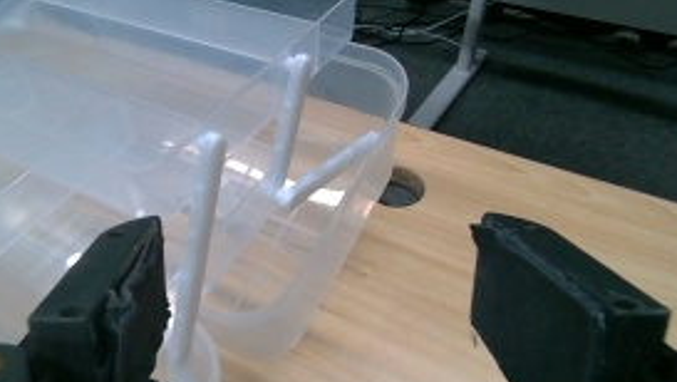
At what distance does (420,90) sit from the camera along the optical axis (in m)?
1.764

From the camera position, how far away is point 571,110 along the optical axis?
168.7cm

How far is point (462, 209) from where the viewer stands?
439mm

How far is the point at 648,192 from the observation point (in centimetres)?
144.5

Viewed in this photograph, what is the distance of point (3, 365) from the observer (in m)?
0.058

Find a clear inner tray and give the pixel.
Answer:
(60,102)

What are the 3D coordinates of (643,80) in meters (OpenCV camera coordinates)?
(0.939, -0.340, 1.803)

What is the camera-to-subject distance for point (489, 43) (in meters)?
1.970

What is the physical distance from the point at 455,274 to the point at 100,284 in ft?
1.125

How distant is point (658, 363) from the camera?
7.3cm

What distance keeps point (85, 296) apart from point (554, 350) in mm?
66

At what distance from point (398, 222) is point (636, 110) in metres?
1.534

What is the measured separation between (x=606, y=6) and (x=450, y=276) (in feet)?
4.684

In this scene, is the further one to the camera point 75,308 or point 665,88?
point 665,88

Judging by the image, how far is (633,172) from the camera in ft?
4.903

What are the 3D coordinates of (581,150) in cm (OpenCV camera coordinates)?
(65.5, -10.9, 155.7)

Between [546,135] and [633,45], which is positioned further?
[633,45]

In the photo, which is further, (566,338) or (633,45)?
(633,45)
